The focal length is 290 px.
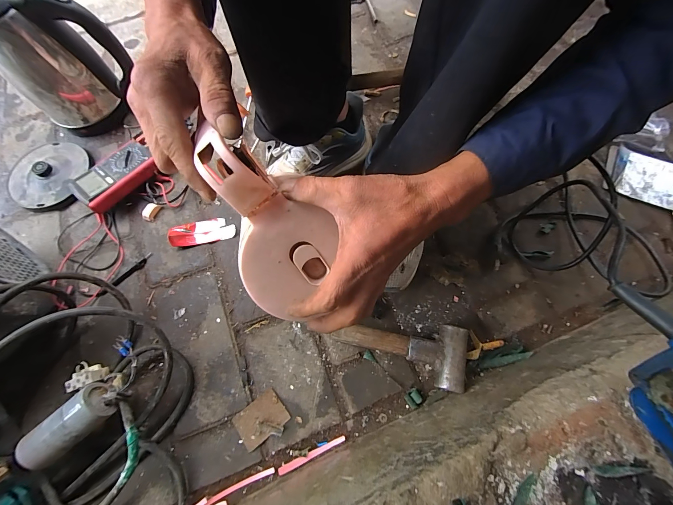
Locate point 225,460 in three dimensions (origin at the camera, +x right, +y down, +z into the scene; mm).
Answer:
(-159, 298, 412)

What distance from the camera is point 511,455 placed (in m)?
0.271

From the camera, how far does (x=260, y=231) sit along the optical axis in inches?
9.69

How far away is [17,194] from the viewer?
0.555m

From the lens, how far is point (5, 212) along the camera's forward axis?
1.848 ft

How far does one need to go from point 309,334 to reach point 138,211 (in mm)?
399

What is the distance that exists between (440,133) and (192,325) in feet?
1.492

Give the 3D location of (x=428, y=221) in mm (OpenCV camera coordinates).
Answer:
(74, -25, 231)

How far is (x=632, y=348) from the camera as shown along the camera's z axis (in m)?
0.318

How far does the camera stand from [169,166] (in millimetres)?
239

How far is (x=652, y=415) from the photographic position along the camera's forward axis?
0.265m

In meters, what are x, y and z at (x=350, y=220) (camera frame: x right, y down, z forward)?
(0.011, -0.026, 0.230)

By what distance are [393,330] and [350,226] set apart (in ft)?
0.956

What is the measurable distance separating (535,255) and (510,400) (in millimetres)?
283

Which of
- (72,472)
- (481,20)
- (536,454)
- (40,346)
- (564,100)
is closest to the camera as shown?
(481,20)

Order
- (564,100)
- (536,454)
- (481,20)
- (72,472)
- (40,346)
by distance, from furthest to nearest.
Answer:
(40,346) > (72,472) > (536,454) > (564,100) > (481,20)

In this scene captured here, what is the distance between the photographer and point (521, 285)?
0.484m

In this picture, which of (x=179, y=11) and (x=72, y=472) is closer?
(x=179, y=11)

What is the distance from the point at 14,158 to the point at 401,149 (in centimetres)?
79.6

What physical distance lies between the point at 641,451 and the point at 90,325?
732 mm

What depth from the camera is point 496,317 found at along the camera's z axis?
469mm

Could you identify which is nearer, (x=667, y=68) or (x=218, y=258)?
(x=667, y=68)

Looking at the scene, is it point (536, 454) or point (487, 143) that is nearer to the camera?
point (487, 143)
